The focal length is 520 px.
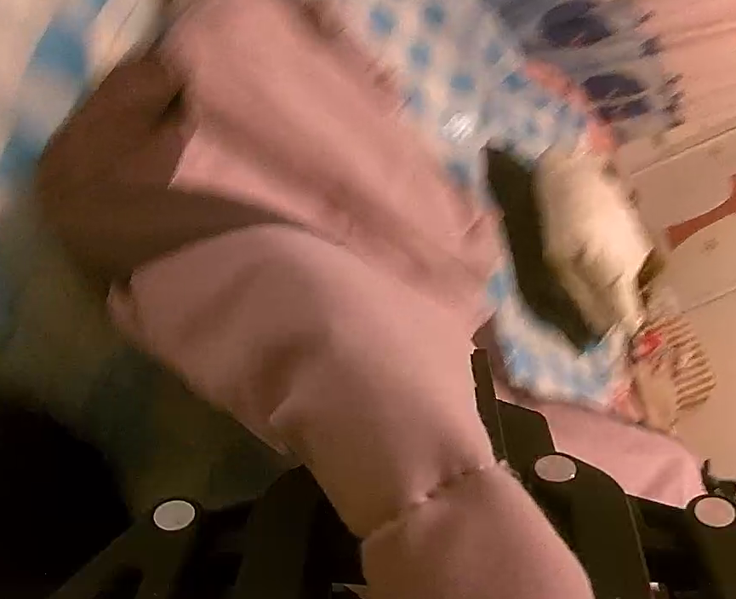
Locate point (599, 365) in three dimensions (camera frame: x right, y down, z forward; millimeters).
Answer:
(484, 150, 1030)

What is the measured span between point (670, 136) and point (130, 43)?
1914 millimetres

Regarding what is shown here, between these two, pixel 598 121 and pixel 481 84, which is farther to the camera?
pixel 598 121

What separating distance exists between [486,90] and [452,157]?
0.277 m

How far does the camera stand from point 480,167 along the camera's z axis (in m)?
0.999

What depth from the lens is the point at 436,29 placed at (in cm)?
94.5

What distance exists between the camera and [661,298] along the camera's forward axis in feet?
5.288

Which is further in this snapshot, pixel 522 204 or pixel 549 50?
pixel 549 50

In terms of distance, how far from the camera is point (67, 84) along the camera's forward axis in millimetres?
297

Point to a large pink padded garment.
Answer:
(286, 156)

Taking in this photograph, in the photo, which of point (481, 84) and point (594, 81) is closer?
point (481, 84)

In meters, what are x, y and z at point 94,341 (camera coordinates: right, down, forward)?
(-0.157, 0.028, 0.270)

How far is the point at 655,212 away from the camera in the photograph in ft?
5.783

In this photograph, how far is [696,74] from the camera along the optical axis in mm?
1372

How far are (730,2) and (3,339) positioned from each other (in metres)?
1.767

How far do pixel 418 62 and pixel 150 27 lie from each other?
0.640 m

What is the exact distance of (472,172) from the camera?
94.7 cm

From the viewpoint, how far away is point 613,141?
5.243 feet
